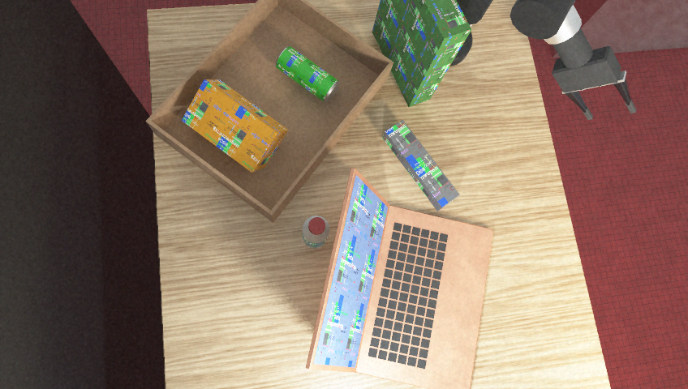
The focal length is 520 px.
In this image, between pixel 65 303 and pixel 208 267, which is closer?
pixel 65 303

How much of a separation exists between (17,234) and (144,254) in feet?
2.261

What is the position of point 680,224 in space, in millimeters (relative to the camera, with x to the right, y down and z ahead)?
(1272, 115, 1980)

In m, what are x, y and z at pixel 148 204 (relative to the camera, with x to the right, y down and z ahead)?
(-0.576, 0.030, 1.539)

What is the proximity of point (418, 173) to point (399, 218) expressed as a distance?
0.099m

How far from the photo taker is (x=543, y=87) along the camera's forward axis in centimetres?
207.0

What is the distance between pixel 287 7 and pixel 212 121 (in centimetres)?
33.1

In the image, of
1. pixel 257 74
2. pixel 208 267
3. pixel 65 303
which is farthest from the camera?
pixel 257 74

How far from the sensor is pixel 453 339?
100.4 centimetres

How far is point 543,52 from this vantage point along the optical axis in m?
2.110

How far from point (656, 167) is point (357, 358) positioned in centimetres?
164.2

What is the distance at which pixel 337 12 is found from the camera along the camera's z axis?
116.8 cm

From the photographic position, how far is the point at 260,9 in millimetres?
1096

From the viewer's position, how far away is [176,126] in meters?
1.067

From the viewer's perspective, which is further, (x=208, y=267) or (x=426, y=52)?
(x=208, y=267)

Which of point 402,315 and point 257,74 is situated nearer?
point 402,315

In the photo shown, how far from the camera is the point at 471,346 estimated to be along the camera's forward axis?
1.005 meters

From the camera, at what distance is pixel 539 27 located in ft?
2.947

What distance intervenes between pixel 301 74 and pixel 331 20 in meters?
0.129

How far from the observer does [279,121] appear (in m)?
1.090

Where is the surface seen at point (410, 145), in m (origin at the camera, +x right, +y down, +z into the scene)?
(0.135, -0.100, 1.066)

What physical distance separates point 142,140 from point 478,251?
103.8 centimetres

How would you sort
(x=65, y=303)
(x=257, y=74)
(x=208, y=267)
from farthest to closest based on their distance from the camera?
(x=257, y=74), (x=208, y=267), (x=65, y=303)
